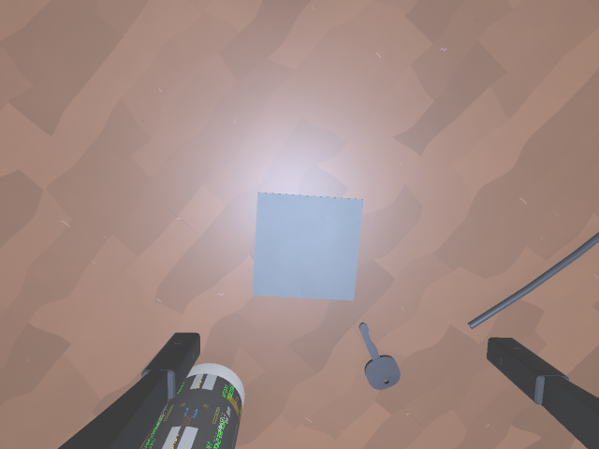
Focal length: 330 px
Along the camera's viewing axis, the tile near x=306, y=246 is 0.259 metres out.
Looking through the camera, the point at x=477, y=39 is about 0.245 metres away.
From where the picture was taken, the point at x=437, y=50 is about 0.245 metres away.
